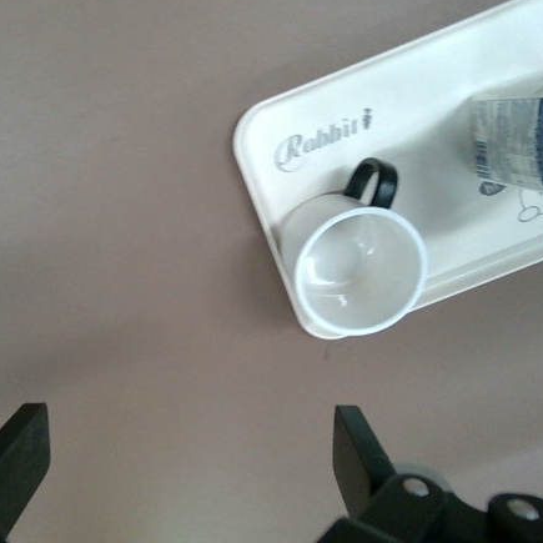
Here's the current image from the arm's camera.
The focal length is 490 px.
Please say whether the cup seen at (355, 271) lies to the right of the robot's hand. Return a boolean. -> True
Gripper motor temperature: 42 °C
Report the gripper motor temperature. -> 42 °C
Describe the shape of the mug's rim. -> Round, like a circle
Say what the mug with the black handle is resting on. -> The mug is resting on a white tray.
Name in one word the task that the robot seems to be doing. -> Grasping
